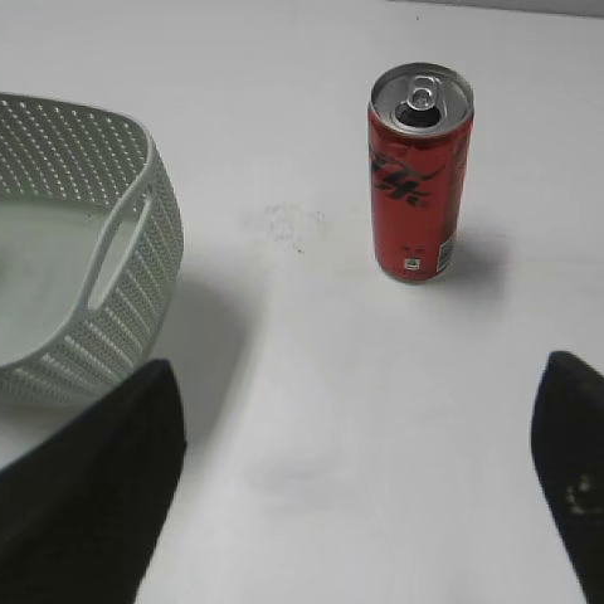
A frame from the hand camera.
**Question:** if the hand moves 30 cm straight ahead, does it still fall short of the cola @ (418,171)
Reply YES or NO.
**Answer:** NO

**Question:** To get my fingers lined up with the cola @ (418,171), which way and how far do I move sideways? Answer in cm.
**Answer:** 3.2 right

